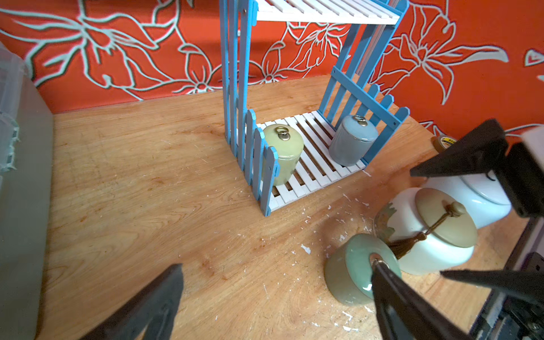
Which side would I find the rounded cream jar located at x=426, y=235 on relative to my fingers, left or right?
right
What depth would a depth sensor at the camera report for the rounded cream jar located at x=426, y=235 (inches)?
11.4
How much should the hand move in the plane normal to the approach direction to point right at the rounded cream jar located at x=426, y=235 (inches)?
9.1 to the right and 5.2 down
